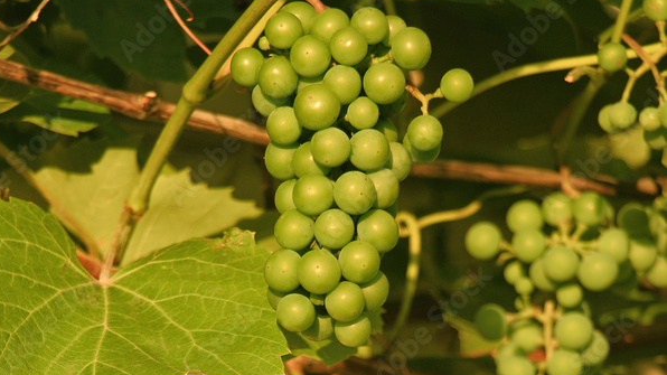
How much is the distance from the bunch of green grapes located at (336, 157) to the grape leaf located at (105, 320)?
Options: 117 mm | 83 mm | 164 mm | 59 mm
117 mm
